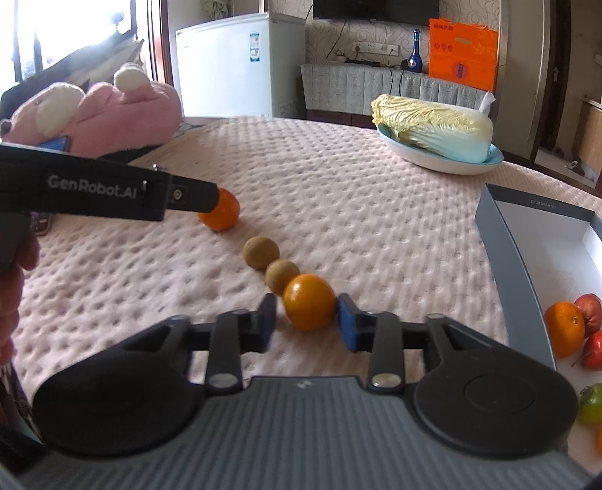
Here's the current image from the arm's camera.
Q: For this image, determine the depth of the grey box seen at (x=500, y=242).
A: Somewhere near 18.2 centimetres.
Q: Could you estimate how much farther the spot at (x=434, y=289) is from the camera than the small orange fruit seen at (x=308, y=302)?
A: Close to 4.2 centimetres.
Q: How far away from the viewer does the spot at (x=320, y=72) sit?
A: 159.8 centimetres or so.
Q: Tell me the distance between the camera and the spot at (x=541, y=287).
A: Estimated at 17.1 centimetres.
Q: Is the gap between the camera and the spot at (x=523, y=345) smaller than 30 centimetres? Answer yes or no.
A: yes
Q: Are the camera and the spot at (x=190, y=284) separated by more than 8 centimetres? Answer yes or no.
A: yes
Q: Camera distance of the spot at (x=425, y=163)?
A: Looks like 32.9 centimetres.
